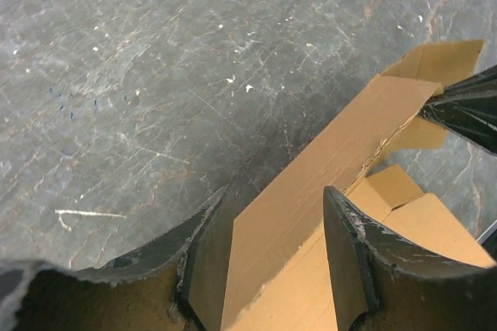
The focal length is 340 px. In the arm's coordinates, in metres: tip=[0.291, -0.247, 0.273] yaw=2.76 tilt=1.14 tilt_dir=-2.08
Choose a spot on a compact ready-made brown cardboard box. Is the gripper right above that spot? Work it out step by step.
Compact ready-made brown cardboard box: at (278, 301)
Spot straight below the gripper: (216, 218)
Gap right in the picture ≈ 0.074 m
Gap up in the picture ≈ -0.094 m
Picture right, in the arm's axes = (cos(yaw), sin(yaw)) = (cos(2.76), sin(2.76)) = (-0.928, 0.372)
Picture up, in the arm's axes = (-sin(yaw), cos(yaw)) = (-0.372, -0.928)
Move = gap right × picture right + gap up × picture up = 0.074 × (-0.928, 0.372) + (-0.094) × (-0.372, -0.928) = (-0.034, 0.115) m
New position = tip + move = (0.291, -0.247) + (-0.034, 0.115) = (0.257, -0.132) m
Distance to move = √((-0.034)² + 0.115²) = 0.120 m
Lined up (within 0.02 m)? 0.120 ≥ 0.02, so no
